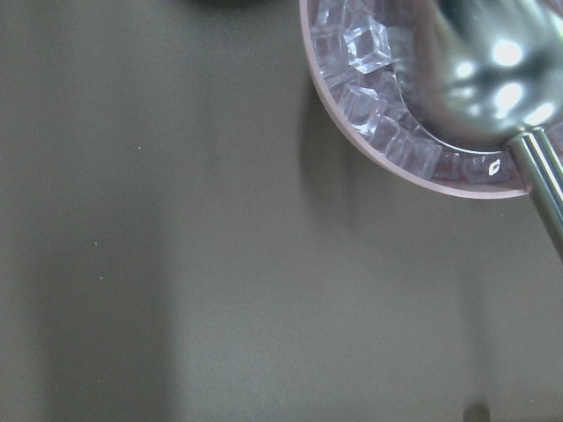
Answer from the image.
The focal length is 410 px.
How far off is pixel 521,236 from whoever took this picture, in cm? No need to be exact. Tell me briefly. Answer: 32 cm from the camera.
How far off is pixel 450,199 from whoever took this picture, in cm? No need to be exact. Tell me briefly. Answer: 31 cm from the camera.
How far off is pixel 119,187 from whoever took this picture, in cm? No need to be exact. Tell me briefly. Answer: 29 cm from the camera.
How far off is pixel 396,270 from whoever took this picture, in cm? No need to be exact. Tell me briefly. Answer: 31 cm from the camera.
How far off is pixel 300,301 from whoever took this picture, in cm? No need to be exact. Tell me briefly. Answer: 30 cm from the camera.
